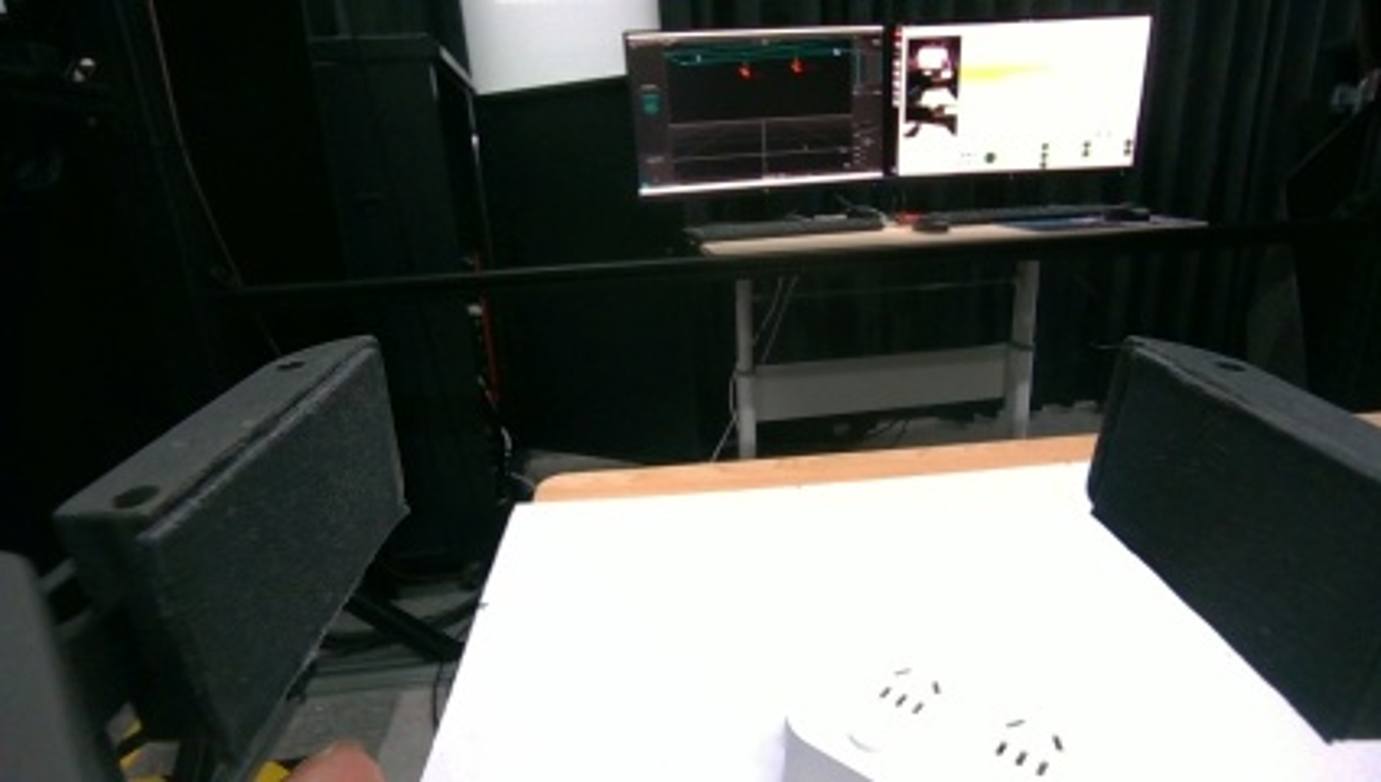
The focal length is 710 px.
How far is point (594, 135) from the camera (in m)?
1.929
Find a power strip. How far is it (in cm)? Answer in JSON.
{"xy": [900, 724], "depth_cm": 24.8}
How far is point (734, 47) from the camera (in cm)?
168.6
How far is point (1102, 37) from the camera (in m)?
1.734
